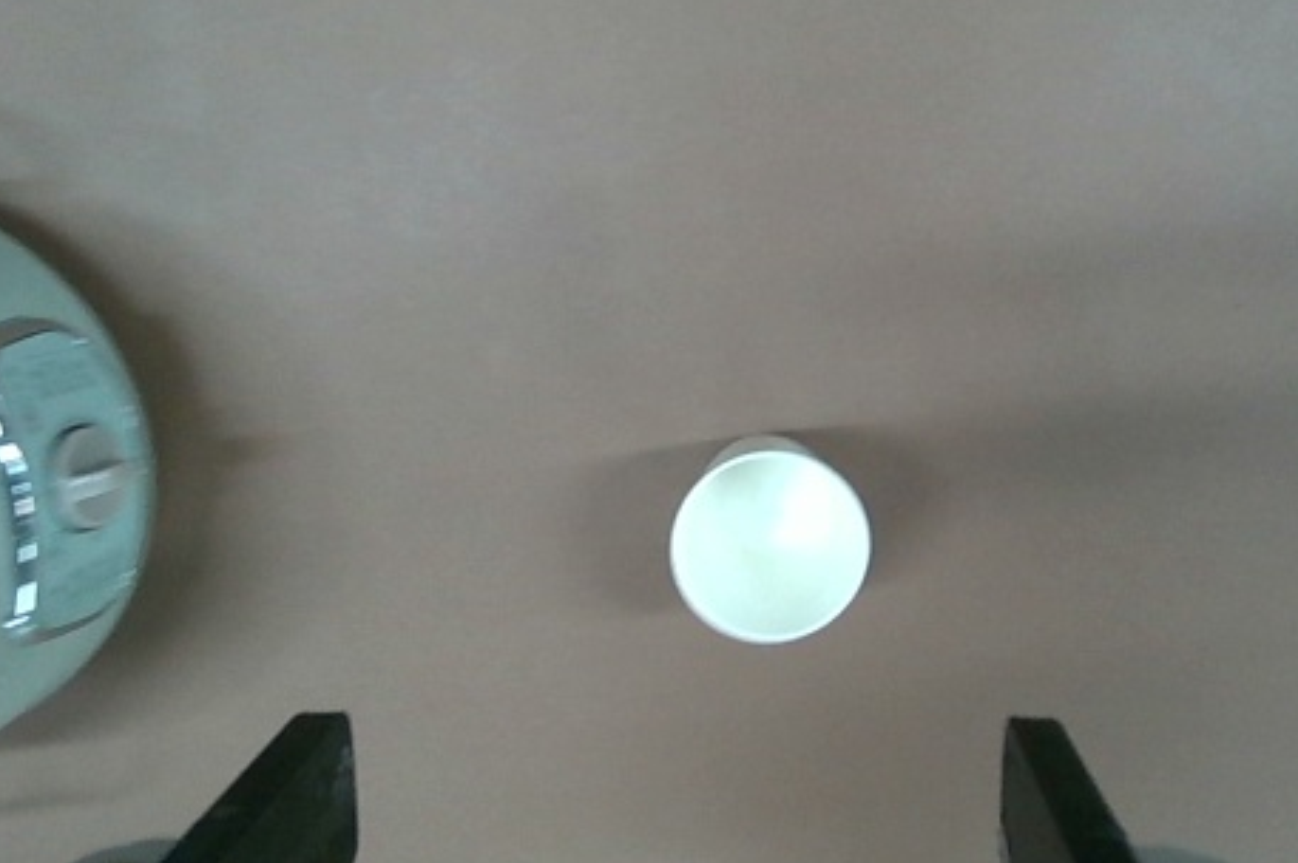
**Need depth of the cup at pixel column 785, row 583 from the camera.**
45.4 cm.

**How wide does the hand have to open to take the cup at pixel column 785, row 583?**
7.8 cm.

